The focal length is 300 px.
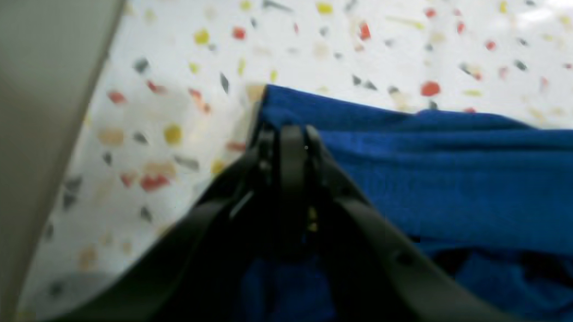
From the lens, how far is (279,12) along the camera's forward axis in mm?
216

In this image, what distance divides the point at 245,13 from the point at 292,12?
0.034 meters

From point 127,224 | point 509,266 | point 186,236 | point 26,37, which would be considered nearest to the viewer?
point 186,236

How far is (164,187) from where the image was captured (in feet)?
0.594

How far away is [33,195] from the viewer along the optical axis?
0.576ft

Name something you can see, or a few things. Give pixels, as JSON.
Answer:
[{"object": "t-shirt", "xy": [477, 182]}]

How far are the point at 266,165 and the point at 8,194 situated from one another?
0.175m

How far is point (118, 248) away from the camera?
0.169 m

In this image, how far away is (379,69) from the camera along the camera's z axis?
0.209 meters

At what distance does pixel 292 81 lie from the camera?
205 mm

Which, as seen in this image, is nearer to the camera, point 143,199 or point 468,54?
point 143,199

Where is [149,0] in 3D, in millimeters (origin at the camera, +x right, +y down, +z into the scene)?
(-97, -114, 210)

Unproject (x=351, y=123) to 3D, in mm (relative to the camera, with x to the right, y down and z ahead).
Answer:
(38, -22, 174)

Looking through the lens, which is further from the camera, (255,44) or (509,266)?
(255,44)

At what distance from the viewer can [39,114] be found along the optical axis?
187 mm

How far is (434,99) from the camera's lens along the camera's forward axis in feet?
0.678

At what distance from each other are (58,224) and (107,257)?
32 mm

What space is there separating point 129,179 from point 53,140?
5.7cm
